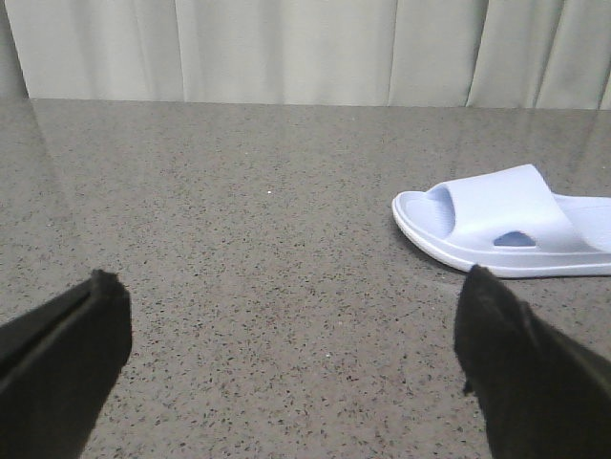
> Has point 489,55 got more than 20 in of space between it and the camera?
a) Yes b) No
a
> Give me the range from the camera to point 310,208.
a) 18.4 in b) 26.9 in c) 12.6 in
a
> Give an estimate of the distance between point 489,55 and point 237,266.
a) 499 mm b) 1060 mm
a
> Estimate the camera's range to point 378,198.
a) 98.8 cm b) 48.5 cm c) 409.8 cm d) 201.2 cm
b
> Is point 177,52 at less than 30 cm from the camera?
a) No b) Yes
a
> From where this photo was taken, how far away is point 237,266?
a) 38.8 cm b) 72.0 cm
a
